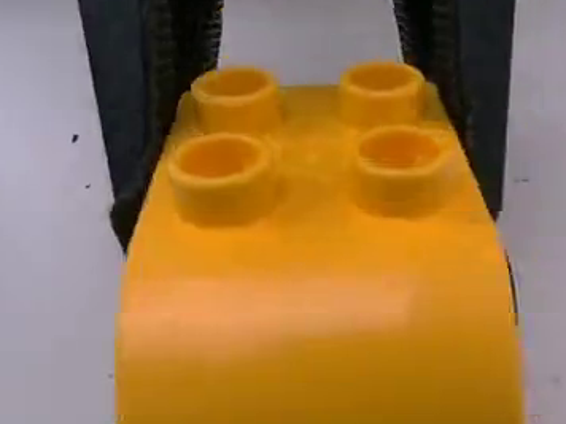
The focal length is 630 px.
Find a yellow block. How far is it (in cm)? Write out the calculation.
Pixel: (318, 364)
Endpoints: (122, 312), (509, 294)
Apparent span = √((509 - 122)² + (312 - 294)²) = 387 px
Actual span ≈ 3.3 cm
Distance = focal length · actual span / apparent span = 630 · 3.3 / 387 = 5.4 cm
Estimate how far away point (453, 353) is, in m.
0.052
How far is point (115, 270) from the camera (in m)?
0.144
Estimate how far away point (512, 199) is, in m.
0.158
